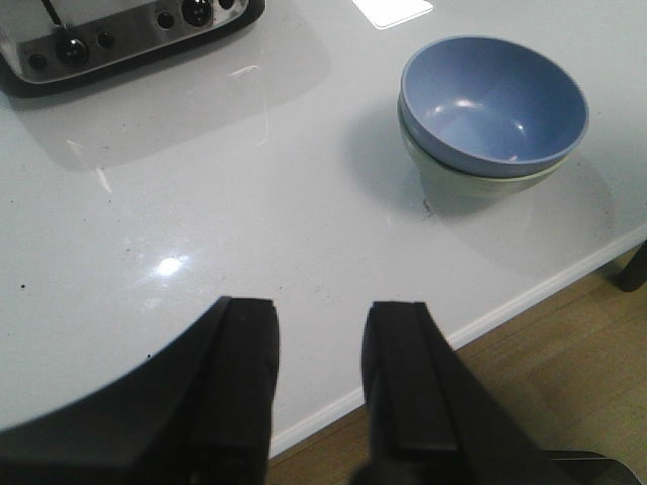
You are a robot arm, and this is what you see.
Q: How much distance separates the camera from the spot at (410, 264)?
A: Roughly 14.6 inches.
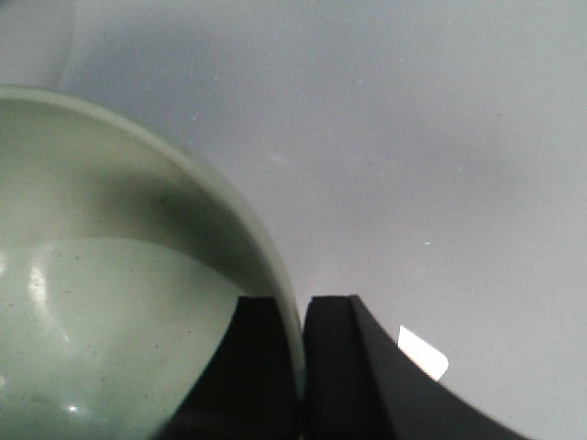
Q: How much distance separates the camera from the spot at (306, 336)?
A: Roughly 3.9 inches.
